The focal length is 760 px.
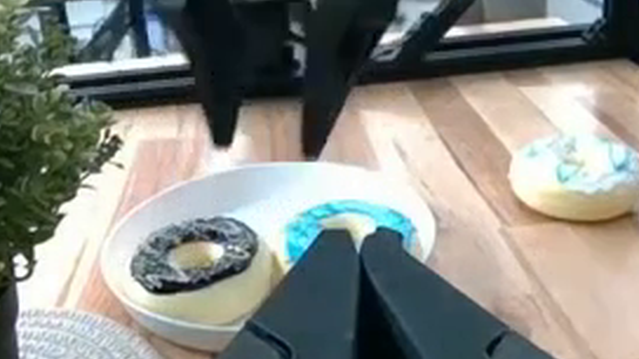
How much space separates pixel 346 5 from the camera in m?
0.321

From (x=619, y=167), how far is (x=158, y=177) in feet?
1.099

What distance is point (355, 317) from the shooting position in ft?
0.262

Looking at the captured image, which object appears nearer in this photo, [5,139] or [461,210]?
[5,139]

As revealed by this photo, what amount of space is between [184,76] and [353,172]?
0.330 m

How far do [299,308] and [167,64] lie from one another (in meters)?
0.764

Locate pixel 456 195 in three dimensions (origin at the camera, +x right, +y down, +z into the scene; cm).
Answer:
(9.4, 1.1, 52.8)

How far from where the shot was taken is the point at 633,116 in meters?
0.637

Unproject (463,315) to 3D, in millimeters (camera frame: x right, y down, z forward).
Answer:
(15, 14, 79)

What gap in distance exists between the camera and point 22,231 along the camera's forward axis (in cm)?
25.8

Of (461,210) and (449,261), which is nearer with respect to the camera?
(449,261)

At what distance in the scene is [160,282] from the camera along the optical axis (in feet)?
1.284

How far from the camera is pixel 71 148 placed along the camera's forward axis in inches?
10.76

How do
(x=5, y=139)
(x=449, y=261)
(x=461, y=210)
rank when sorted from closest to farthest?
(x=5, y=139)
(x=449, y=261)
(x=461, y=210)

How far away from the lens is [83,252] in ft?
1.626

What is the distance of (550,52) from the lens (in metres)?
0.786

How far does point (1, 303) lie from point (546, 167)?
348mm

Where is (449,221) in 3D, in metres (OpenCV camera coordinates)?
(0.084, 0.027, 0.497)

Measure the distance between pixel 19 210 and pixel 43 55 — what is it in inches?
2.20

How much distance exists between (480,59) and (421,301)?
728 mm

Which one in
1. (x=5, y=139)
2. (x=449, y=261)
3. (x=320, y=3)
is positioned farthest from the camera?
(x=449, y=261)

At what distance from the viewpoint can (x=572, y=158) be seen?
0.504m
